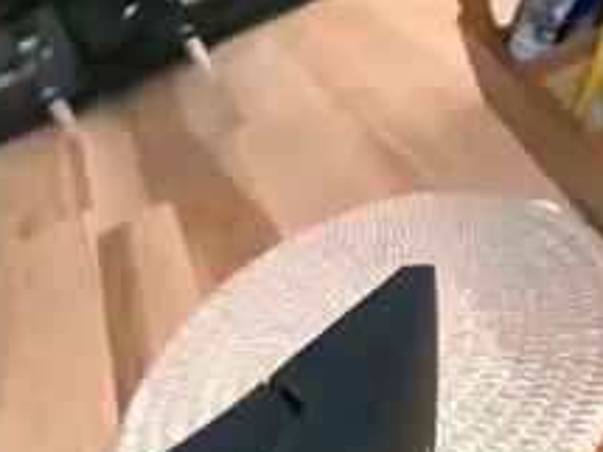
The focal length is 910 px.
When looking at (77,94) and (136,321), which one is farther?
(77,94)

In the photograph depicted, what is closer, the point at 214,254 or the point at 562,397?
the point at 562,397

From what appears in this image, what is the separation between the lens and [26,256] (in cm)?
51.9

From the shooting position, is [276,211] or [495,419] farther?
[276,211]

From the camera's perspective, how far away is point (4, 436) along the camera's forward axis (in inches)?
15.18

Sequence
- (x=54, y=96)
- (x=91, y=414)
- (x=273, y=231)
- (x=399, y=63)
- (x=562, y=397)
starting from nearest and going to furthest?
(x=562, y=397) → (x=91, y=414) → (x=273, y=231) → (x=399, y=63) → (x=54, y=96)

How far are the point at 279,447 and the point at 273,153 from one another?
44.4 cm

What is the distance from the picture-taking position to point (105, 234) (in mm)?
504

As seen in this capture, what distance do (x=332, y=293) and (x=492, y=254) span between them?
2.54 inches

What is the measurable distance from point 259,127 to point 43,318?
0.164 meters

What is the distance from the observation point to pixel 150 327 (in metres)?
0.406

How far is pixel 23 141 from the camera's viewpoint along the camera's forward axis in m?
0.692

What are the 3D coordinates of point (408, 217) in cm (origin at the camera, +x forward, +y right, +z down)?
(38.3, 4.6, -0.4)

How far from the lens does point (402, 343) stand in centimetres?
8.4

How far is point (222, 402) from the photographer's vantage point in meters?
0.333

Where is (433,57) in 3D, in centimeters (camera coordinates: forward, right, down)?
(53.1, 7.8, -9.9)

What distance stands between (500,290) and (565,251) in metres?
0.028

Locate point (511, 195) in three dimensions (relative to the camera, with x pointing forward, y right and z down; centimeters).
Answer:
(36.2, 8.5, -1.2)

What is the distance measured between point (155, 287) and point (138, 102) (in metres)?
0.267

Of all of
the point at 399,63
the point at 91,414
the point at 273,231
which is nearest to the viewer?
the point at 91,414

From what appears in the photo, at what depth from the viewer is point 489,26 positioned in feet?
1.441

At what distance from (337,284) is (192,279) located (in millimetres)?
86

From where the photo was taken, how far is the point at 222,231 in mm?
454
